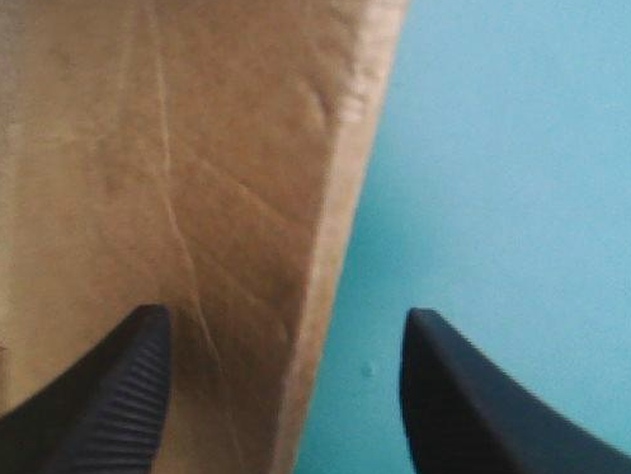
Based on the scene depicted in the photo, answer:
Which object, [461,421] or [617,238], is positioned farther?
[617,238]

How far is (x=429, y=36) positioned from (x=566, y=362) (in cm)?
12.8

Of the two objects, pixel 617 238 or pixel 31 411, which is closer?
pixel 31 411

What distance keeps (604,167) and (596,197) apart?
1.1cm

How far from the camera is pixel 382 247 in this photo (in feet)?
0.771

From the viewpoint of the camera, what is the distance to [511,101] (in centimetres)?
22.4

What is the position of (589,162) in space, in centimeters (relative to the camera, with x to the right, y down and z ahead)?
(9.6, -2.7, 22.6)

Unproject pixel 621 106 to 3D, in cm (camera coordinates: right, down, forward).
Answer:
(10.6, -4.6, 22.3)

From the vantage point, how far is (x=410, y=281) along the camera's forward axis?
237 millimetres

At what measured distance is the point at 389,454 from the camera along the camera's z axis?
0.247 metres

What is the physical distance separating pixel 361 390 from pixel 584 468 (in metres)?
0.172

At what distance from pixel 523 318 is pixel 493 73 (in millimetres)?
89

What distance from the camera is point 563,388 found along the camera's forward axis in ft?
0.789

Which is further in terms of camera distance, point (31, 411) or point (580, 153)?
point (580, 153)

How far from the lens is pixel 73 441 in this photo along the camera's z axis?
0.075 metres

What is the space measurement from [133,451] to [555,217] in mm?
177

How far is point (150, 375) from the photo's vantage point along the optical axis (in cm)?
10.7

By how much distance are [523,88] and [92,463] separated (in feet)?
0.632

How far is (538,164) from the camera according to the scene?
0.227m

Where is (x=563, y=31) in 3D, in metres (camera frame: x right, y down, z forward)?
(0.085, -0.071, 0.219)

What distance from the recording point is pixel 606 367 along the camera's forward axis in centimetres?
23.9
